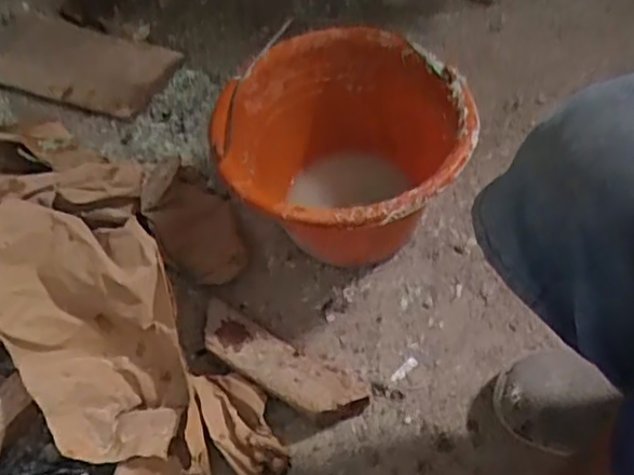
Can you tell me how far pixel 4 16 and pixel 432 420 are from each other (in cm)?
84.0

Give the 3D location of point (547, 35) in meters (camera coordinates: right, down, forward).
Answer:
(0.315, -0.277, 0.907)

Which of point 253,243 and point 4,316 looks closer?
point 4,316

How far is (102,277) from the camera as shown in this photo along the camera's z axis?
24.05 inches

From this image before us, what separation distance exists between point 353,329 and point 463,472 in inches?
6.93

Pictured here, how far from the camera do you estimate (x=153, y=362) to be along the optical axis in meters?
0.643

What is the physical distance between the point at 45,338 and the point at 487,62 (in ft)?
2.103

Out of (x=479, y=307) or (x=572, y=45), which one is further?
(x=572, y=45)

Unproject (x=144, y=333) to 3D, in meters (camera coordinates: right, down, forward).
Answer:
(-0.163, 0.090, 0.638)

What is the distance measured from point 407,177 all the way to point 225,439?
408mm

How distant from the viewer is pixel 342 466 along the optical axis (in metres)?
0.634

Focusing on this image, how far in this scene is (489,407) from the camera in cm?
64.3

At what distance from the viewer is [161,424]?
0.626 metres

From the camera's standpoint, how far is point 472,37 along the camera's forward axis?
929 mm

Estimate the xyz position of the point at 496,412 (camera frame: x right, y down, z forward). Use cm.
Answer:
(17.1, 16.7, 63.2)

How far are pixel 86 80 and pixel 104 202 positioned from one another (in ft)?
0.855

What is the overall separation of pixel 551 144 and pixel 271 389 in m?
0.390

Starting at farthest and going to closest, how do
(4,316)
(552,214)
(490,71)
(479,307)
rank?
(490,71) > (479,307) > (4,316) > (552,214)

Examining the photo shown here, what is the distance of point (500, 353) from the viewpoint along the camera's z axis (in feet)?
2.200

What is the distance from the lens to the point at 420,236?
29.42 inches

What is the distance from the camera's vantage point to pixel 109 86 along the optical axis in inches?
36.34

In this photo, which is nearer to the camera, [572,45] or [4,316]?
[4,316]

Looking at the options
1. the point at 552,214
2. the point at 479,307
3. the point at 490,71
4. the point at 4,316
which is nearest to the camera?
the point at 552,214
